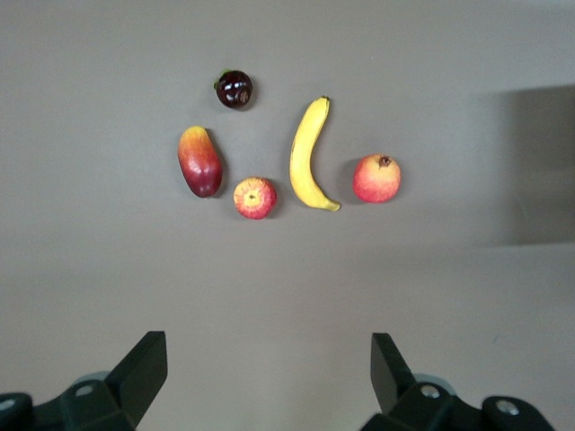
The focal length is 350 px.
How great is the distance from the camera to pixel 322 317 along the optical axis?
0.650 metres

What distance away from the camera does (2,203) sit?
67.2 centimetres

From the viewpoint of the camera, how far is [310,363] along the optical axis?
66.5 centimetres

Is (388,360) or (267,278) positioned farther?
(267,278)

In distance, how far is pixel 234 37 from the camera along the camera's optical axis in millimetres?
598

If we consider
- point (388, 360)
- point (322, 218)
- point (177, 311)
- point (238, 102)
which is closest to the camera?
point (388, 360)

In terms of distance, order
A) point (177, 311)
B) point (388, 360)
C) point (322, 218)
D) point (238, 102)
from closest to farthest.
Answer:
point (388, 360)
point (238, 102)
point (322, 218)
point (177, 311)

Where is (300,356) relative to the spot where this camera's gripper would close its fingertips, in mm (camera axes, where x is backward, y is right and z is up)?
(-500, 30, -199)

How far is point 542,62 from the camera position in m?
0.560

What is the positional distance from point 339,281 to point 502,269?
287 millimetres

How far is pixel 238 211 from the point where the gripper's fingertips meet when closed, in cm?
42.8

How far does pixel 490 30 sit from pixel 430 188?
0.268 metres

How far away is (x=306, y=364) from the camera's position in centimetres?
66.6

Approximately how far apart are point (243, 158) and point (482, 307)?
0.505 m

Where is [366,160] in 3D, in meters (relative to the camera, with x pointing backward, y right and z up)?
(-0.550, 0.120, 0.093)

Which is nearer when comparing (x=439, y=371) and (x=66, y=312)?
(x=439, y=371)

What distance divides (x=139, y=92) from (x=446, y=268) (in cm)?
63.4

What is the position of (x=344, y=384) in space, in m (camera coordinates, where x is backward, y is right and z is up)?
(-0.665, 0.104, -0.318)

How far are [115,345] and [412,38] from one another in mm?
793

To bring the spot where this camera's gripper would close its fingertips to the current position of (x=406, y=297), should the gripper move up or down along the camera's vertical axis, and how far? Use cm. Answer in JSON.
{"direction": "down", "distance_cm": 8.0}

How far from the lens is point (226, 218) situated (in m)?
0.641

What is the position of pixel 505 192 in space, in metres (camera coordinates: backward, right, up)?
(-0.591, 0.368, 0.046)

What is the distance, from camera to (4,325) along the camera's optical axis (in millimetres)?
708

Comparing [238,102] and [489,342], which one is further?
[489,342]

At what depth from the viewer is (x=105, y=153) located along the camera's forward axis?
64.3cm

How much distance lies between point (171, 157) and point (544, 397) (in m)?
0.811

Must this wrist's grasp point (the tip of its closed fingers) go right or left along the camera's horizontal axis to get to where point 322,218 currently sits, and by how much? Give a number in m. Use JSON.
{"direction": "right", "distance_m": 0.067}
